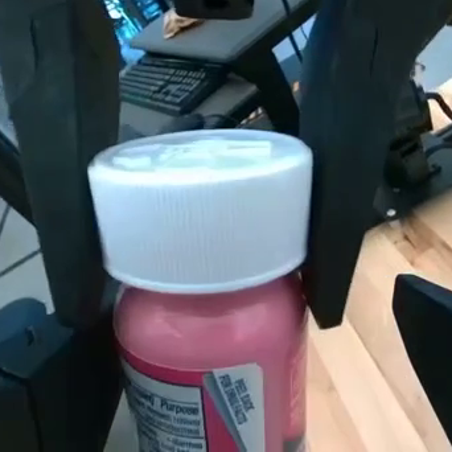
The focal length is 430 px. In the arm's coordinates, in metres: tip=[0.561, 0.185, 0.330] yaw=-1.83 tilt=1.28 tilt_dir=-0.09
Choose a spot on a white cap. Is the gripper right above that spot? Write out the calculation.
White cap: pixel (202, 201)
Spot straight below the gripper: (272, 289)
Gap right in the image ≈ 0.010 m (measured in the arm's xy plane; from this camera angle, the point appears left of the landing spot)
Gap up in the image ≈ -0.023 m (measured in the arm's xy plane; from this camera angle, the point appears above the landing spot)
Image right, in the arm's axes = (cos(yaw), sin(yaw)) = (cos(-1.83), sin(-1.83)) = (-0.256, -0.967)
Image up, in the arm's axes = (-sin(yaw), cos(yaw)) = (0.967, -0.256)
Move = gap right · image right + gap up · image up = 0.010 · (-0.256, -0.967) + (-0.023) · (0.967, -0.256) = (-0.025, -0.004) m
Target = tip + move = (0.561, 0.185) + (-0.025, -0.004) = (0.536, 0.181) m
Distance to move = √((-0.025)² + (-0.004)²) = 0.025 m
Lined up (within 0.02 m)? 0.025 ≥ 0.02, so no
